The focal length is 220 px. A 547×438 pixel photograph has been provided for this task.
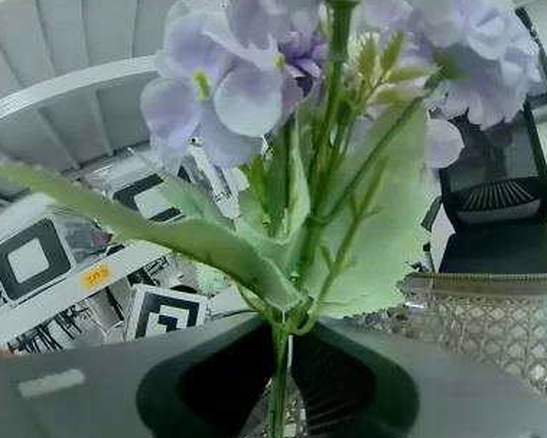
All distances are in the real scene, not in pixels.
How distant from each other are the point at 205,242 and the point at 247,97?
0.054 meters

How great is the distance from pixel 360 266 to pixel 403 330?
1.453ft

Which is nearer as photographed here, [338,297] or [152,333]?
[338,297]

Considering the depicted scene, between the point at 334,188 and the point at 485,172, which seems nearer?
the point at 334,188

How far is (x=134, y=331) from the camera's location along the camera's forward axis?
0.559 ft

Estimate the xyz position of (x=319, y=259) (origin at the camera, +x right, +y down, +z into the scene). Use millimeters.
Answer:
(19, 17, 91)

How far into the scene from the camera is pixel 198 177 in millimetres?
685

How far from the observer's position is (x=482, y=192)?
0.719 m

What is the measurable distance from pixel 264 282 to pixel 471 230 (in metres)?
1.193

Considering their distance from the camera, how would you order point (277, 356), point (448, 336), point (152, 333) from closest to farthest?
1. point (277, 356)
2. point (152, 333)
3. point (448, 336)

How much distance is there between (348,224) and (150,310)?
18.5 centimetres

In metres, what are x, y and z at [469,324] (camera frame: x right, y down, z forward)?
(0.372, 0.208, 0.306)

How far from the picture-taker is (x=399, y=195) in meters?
0.080

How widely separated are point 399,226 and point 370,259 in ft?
0.062

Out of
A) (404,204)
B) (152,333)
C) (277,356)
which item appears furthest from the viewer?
(152,333)

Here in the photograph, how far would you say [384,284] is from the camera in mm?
92

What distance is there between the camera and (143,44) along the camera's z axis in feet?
2.531

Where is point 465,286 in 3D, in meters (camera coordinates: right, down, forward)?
(0.433, 0.160, 0.385)

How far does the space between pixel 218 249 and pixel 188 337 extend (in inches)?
1.44

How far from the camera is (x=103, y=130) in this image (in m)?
0.633

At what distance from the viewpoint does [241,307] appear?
2.779ft

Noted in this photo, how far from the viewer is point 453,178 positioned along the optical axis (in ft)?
2.607

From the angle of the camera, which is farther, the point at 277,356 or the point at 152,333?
the point at 152,333
